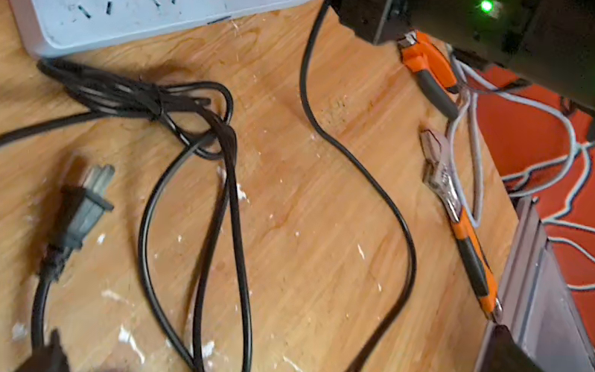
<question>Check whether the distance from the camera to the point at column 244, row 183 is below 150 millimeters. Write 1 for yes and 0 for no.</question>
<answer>0</answer>
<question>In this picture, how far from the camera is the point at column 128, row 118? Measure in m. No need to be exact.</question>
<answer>It's roughly 0.25 meters from the lens.</answer>
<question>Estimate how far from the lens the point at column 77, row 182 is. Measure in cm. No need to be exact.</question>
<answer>Its depth is about 25 centimeters.</answer>
